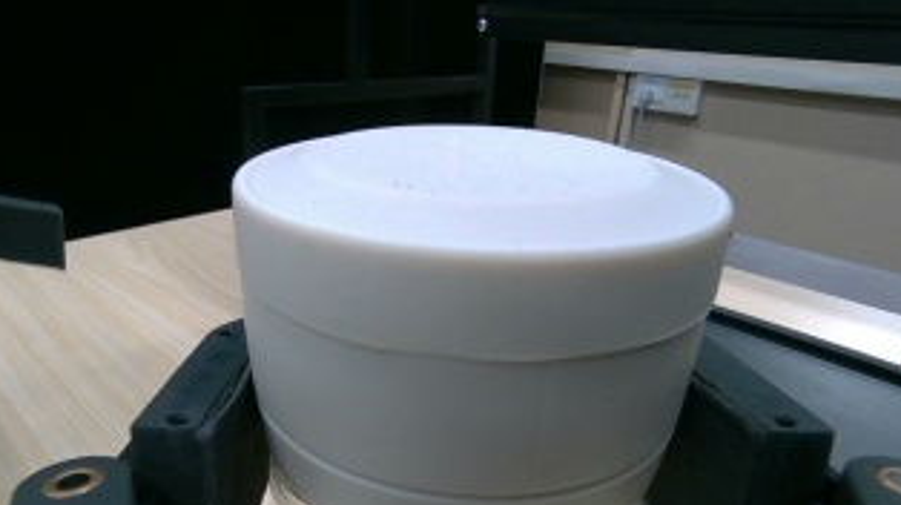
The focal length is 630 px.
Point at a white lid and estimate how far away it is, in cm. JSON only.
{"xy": [477, 348], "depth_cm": 5.5}
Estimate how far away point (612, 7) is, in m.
0.375
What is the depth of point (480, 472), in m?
0.060
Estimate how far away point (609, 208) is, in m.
0.062
